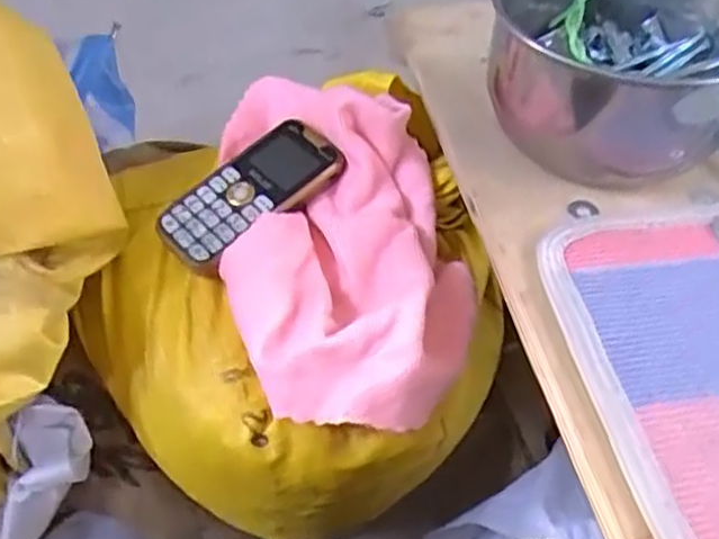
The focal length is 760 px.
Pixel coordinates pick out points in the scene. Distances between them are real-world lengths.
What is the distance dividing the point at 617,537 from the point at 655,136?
0.230m

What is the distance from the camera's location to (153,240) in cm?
49.1

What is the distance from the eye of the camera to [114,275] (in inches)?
20.10

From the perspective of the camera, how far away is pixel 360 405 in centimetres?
43.4

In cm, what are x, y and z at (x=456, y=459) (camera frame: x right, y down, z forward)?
(7.4, 14.6, 58.8)

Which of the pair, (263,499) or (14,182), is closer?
(14,182)

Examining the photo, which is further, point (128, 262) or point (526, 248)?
point (128, 262)

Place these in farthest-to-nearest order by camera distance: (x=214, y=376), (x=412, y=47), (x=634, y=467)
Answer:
(x=412, y=47) → (x=214, y=376) → (x=634, y=467)

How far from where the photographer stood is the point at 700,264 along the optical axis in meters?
0.425

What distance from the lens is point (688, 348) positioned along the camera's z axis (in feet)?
1.246

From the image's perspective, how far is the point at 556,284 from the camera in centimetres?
40.4

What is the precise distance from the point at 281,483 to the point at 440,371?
0.382 feet

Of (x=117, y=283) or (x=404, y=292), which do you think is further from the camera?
(x=117, y=283)

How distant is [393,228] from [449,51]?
177 mm

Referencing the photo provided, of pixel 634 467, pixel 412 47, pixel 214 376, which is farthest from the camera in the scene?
pixel 412 47

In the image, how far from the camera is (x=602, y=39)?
0.532 metres

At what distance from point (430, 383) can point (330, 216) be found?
138 mm

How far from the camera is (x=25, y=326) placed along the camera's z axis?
0.427 m

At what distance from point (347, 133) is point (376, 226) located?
68 millimetres

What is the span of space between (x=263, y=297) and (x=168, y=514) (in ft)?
0.622

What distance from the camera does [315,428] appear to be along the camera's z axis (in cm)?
44.2

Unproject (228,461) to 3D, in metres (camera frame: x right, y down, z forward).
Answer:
(-0.078, 0.115, 0.456)

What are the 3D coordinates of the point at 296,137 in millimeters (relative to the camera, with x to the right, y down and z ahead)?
(-43, -90, 513)
